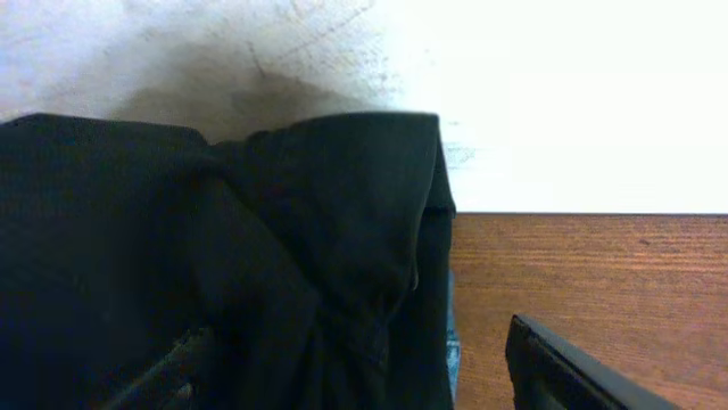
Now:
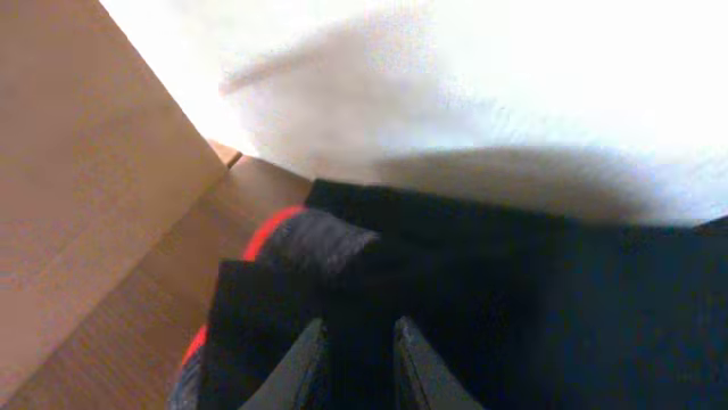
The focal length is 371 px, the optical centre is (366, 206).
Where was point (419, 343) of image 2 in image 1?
on the gripper
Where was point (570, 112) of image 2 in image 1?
[63, 78]
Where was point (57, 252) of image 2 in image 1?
out of view
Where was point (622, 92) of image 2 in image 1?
[54, 48]
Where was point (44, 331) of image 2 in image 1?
out of view
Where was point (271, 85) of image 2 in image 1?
out of view
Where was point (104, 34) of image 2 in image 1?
out of view
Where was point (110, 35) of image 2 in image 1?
out of view
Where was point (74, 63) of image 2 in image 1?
out of view
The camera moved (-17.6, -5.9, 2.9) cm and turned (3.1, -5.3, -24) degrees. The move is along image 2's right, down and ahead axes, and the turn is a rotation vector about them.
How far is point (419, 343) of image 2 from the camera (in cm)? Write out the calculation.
Same point in image 1: it moves with the camera, so can't triangulate
Depth by eye: about 7.7 cm
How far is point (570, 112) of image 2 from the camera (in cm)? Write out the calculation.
Same point in image 1: (63, 78)
Lens distortion: small
Without the rotation = (63, 78) rotated by (-3.1, 5.3, 24) degrees = (188, 11)
Shift in x = 188 - 570 = -382 px
Pixels from centre = 188 - 366 = -178 px
Depth = (focal length * move right - pixels from centre * move ahead) / shift = (371 * (-17.6) - (-178) * 2.9) / (-382) = (-6529.6 - (-516.2)) / (-382) = -6013.4 / (-382) = 15.7 cm
